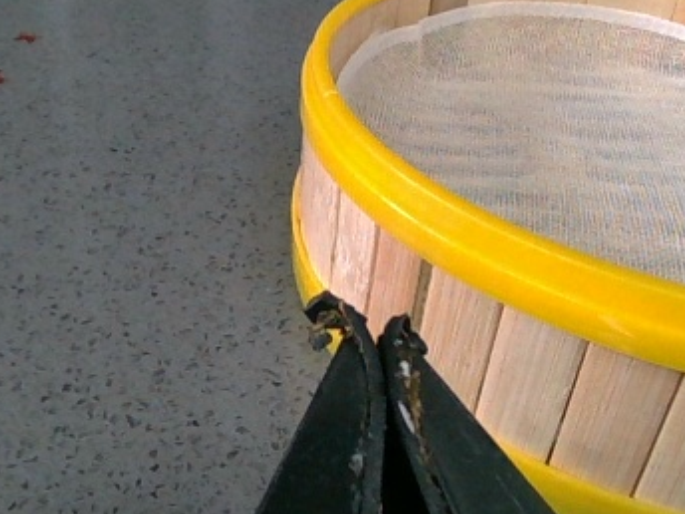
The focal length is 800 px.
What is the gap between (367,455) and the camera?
0.255 ft

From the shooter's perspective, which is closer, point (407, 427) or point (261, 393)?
point (407, 427)

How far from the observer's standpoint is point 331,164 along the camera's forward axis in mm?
197

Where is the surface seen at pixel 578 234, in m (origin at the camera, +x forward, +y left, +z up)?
(0.234, -0.068, 0.007)

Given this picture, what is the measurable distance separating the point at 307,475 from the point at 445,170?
190 millimetres

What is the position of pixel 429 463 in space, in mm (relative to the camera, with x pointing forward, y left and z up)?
(77, -8, -19)

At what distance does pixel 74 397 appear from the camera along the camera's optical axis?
0.668ft

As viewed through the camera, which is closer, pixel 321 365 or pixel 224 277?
pixel 321 365

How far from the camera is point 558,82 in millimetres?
316

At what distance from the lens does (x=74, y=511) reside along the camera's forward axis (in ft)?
0.58

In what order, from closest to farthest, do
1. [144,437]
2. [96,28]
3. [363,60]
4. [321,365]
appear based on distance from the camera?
[144,437] < [321,365] < [363,60] < [96,28]

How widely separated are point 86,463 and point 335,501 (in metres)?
0.14

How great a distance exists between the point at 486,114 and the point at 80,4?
0.26 m

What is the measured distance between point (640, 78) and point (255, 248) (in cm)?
17.6

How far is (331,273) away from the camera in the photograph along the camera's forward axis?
214mm

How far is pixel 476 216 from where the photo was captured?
0.548 feet

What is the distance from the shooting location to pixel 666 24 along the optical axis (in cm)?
32.9

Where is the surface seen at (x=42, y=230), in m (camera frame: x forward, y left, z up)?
(0.259, 0.100, 0.009)

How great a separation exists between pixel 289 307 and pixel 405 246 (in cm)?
7.1

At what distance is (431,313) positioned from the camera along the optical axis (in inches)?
7.19

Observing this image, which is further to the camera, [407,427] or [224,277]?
[224,277]

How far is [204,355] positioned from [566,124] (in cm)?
15.6

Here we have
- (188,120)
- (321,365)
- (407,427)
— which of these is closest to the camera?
(407,427)
